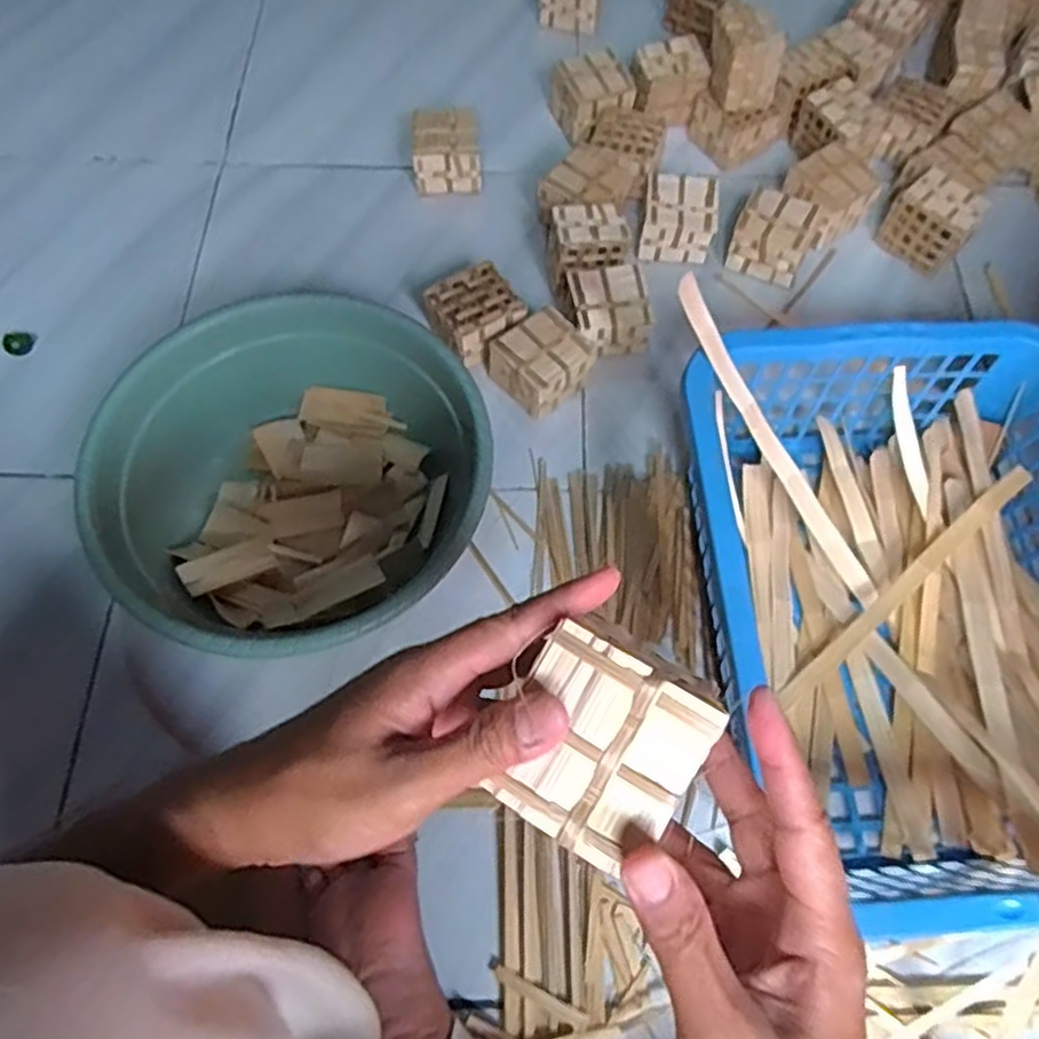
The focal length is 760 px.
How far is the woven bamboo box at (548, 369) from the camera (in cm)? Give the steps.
Endpoints: (505, 393), (573, 326)
Physical size ≈ 8.9 cm
Apparent size = √((573 - 505)² + (393 - 326)²) = 95 px
Distance from the camera = focal length × physical size / apparent size = 760 × 8.9 / 95 = 71.2 cm
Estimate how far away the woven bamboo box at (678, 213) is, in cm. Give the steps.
Endpoints: (677, 173), (677, 263)
Physical size ≈ 9.0 cm
Apparent size = 263 - 173 = 90 px
Distance from the camera = focal length × physical size / apparent size = 760 × 9.0 / 90 = 76.0 cm
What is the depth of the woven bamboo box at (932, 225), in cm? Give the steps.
Endpoints: (957, 178), (904, 261)
Physical size ≈ 9.9 cm
Apparent size = √((957 - 904)² + (261 - 178)²) = 98 px
Distance from the camera = focal length × physical size / apparent size = 760 × 9.9 / 98 = 76.8 cm
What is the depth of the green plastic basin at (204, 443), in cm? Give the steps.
Endpoints: (75, 474), (492, 474)
Physical size ≈ 34.5 cm
Apparent size = 492 - 75 = 417 px
Distance from the camera = focal length × physical size / apparent size = 760 × 34.5 / 417 = 62.9 cm
